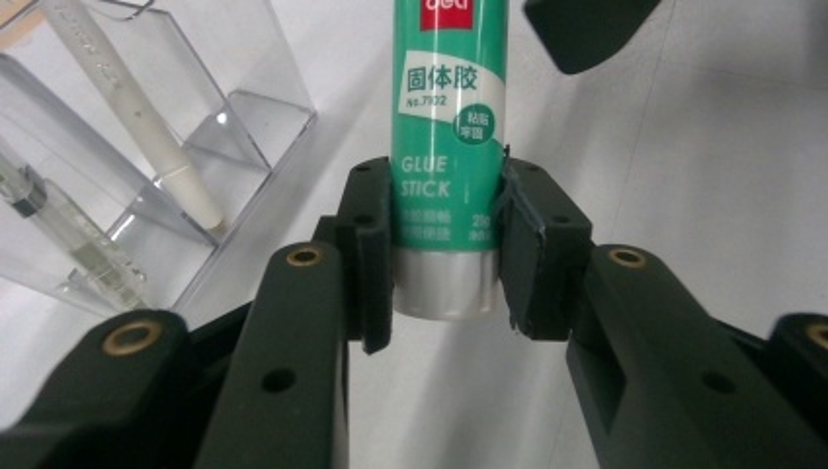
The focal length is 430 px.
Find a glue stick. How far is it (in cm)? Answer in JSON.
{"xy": [450, 32], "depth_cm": 7.5}
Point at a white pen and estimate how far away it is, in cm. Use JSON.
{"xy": [114, 83], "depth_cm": 11.9}
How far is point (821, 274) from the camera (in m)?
0.143
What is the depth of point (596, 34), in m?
0.086
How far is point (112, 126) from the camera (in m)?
0.123
